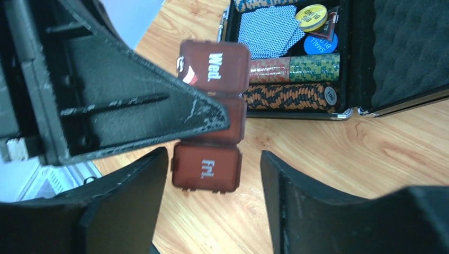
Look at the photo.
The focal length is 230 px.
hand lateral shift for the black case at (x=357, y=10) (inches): right: 7.8
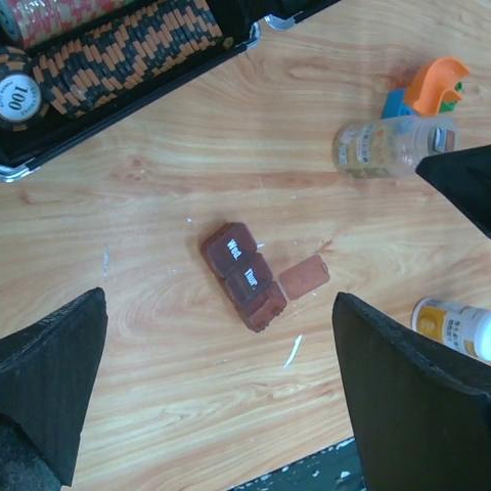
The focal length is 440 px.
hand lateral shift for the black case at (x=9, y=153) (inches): left: 4.6
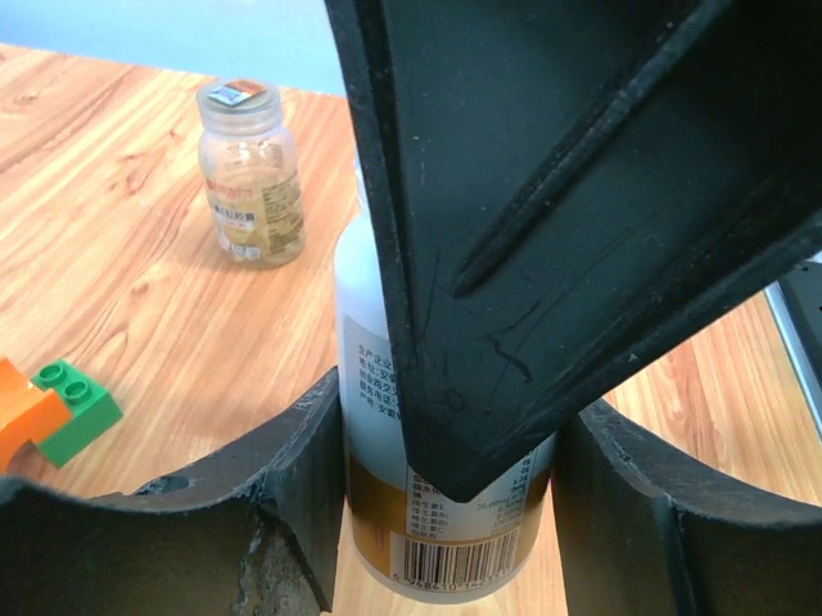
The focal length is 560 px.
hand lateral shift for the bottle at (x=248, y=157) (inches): left: 4.2
